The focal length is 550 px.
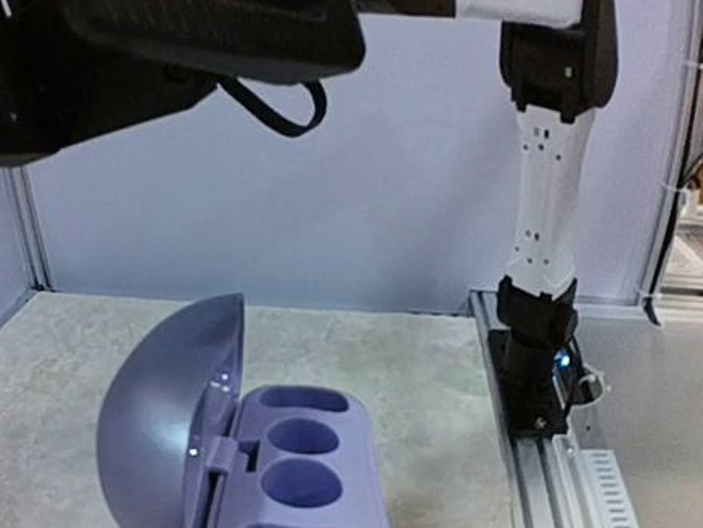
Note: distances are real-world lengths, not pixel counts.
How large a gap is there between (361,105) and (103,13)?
0.685 metres

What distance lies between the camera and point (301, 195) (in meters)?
0.781

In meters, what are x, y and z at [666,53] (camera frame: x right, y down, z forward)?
(0.445, -0.292, 0.645)

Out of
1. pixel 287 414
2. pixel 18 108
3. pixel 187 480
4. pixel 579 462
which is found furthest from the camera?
pixel 579 462

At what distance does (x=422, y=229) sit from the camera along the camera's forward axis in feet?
2.594

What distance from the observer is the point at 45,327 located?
2.356 ft

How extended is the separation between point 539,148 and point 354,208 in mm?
356

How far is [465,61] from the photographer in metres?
0.687

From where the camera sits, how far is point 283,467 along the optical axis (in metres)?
0.084

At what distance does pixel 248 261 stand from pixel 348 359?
251mm

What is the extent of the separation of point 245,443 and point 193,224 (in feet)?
2.505

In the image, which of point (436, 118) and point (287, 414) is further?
point (436, 118)

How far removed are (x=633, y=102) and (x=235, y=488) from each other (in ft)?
2.552

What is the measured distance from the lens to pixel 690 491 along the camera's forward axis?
1.544 ft

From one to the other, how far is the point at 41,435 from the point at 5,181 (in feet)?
1.541

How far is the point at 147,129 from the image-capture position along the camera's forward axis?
2.465ft

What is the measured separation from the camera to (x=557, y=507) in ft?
1.537

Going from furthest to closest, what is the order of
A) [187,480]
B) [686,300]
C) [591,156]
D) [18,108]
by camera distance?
[686,300], [591,156], [18,108], [187,480]

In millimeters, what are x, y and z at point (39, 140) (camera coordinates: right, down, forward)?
(-88, -36, 136)

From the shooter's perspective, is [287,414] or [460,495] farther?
[460,495]

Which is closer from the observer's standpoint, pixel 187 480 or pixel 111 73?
pixel 187 480

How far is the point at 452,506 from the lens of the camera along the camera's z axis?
0.474m

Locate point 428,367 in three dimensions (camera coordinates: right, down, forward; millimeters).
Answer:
(97, 128, 669)
